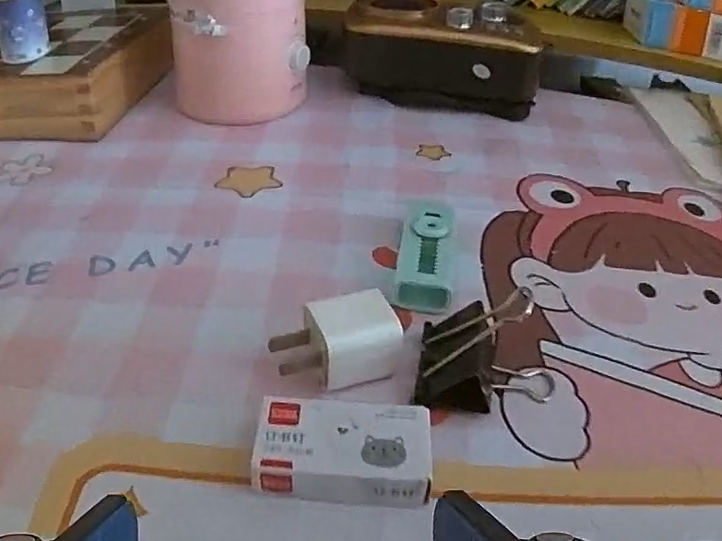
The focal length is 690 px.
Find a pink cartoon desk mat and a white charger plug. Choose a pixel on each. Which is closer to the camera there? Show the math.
Pink cartoon desk mat: at (118, 220), depth ≈ 33.0 cm
White charger plug: at (349, 339), depth ≈ 23.1 cm
Compare the depths: 23.1 < 33.0
Closer: white charger plug
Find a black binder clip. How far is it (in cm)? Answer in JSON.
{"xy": [459, 355], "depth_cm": 23.8}
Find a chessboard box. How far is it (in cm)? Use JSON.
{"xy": [9, 73], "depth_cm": 38.0}
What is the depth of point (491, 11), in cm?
41.2
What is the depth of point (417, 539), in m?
0.200
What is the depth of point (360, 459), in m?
0.205
